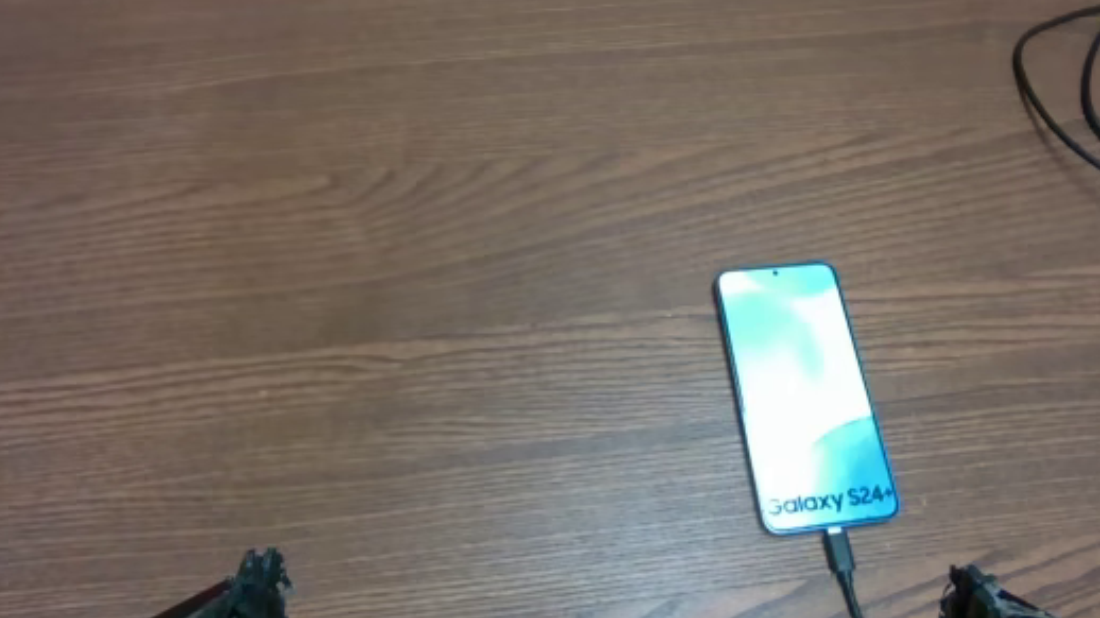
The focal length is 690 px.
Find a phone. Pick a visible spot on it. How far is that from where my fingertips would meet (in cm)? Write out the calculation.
Where the fingertips would meet: pixel (614, 610), depth ≈ 9.5 cm
Phone: pixel (805, 415), depth ≈ 38.5 cm
Forward = object depth − fingertip depth = 38.5 − 9.5 = 29.0 cm
Right of the fingertips ≈ 10.4 cm
Down from the fingertips ≈ -0.7 cm
Distance = √(forward² + right² + down²) = √(29.0² + 10.4² + (-0.7)²) = 30.8 cm
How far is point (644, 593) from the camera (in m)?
0.349
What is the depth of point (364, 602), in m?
0.340
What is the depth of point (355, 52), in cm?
47.8
